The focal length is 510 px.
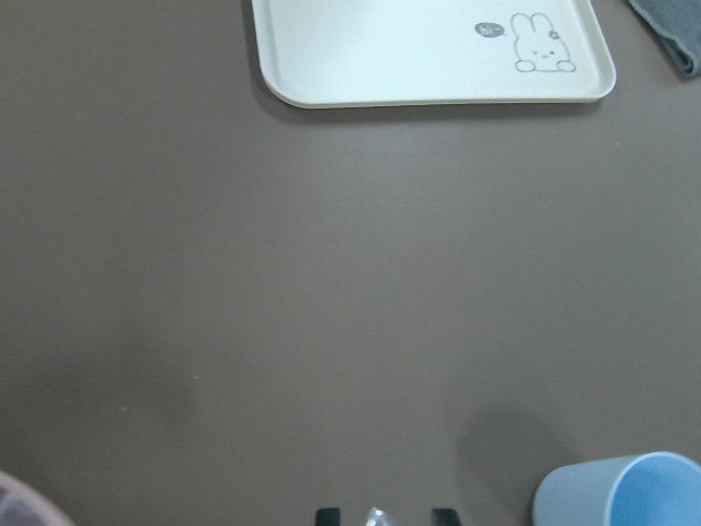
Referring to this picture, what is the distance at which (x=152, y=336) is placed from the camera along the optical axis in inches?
11.81

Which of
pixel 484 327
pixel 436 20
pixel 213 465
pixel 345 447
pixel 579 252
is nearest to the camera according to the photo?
pixel 213 465

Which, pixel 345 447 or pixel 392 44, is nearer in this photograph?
pixel 345 447

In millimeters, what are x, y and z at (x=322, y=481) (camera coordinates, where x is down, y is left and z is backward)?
(127, 17, -300)

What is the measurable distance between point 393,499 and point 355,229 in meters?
0.17

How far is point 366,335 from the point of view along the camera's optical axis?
334mm

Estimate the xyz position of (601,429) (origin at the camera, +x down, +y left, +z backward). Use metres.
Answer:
(0.115, -0.176, -0.357)

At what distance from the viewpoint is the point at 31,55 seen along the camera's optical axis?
1.095 ft

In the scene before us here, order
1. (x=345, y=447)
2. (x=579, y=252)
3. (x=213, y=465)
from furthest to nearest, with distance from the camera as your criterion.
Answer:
(x=579, y=252), (x=345, y=447), (x=213, y=465)

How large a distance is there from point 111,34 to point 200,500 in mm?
311

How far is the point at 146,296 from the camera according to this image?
30.6cm

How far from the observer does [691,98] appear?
490 millimetres

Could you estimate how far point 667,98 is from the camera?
0.48 meters

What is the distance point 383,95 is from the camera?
1.290 ft

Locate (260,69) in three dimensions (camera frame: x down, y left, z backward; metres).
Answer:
(-0.144, 0.067, -0.374)

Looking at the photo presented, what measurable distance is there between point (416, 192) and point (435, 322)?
9.8 centimetres

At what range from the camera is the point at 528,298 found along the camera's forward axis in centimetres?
37.5

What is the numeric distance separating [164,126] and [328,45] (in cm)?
14.3

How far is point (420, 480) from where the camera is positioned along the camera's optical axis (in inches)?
12.37

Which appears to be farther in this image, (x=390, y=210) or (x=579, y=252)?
(x=579, y=252)

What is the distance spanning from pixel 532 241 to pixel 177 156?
26.5 centimetres

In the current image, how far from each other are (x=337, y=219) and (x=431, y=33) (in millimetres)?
194

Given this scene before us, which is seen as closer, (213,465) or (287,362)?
(213,465)
